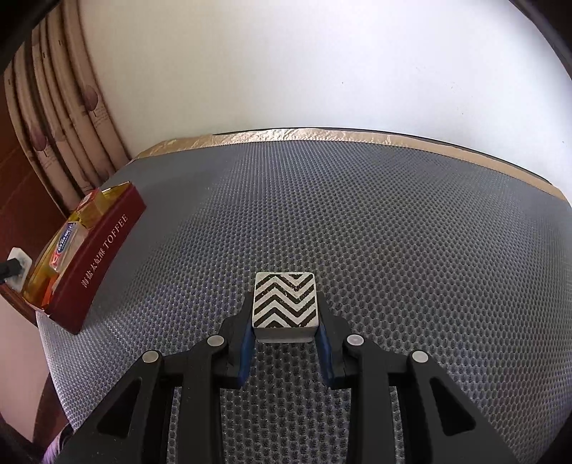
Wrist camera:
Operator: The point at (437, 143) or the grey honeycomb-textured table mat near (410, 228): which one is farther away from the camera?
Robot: The point at (437, 143) is the farther one.
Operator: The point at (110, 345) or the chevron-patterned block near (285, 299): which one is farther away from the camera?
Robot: The point at (110, 345) is the farther one.
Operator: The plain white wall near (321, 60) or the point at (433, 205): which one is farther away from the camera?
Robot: The plain white wall near (321, 60) is the farther one.
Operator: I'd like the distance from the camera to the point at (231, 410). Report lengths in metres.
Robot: Somewhere near 0.123 metres.
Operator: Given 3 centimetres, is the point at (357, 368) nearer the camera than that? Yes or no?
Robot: no
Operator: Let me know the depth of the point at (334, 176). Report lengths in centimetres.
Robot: It's about 27.6 centimetres away.
